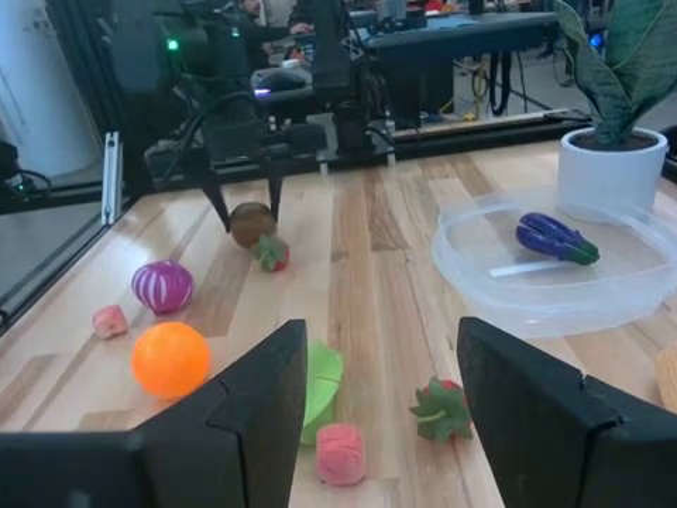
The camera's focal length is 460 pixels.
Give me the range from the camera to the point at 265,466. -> 69 millimeters
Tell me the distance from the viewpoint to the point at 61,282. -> 519 millimeters
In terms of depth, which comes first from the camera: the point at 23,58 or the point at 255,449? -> the point at 255,449
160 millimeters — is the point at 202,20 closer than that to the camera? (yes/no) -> no
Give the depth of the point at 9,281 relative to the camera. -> 543 millimeters
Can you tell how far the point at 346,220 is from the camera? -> 559 millimeters
